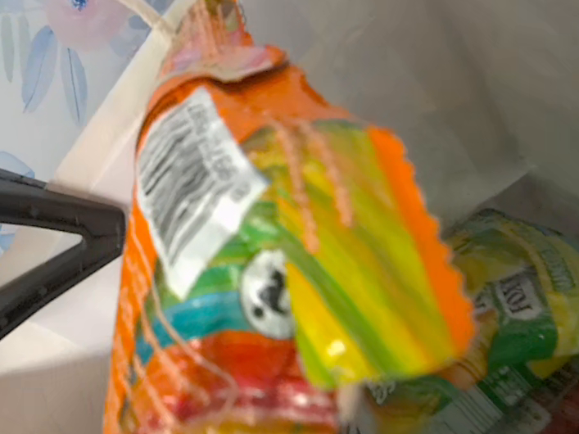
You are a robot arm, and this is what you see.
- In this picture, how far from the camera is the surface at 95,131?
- 167mm
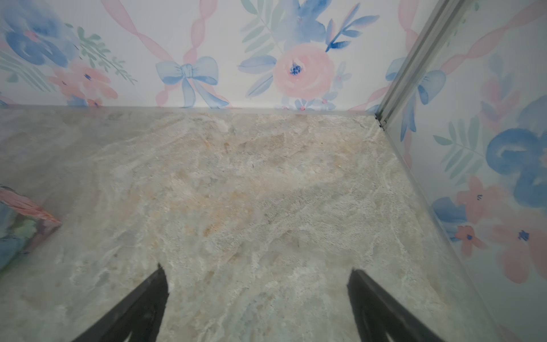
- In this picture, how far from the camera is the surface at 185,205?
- 335mm
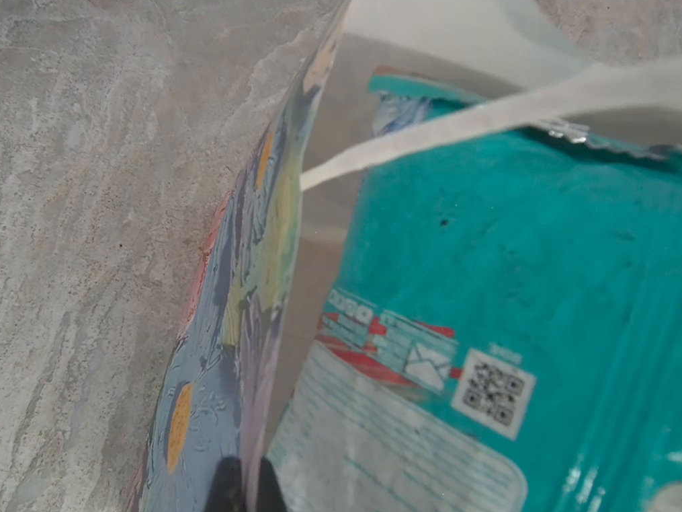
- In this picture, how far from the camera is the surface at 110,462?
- 286mm
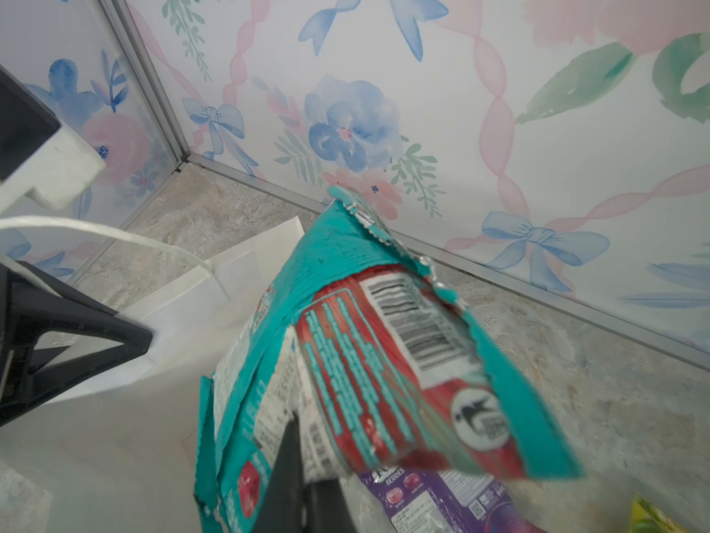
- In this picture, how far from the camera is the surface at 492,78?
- 345mm
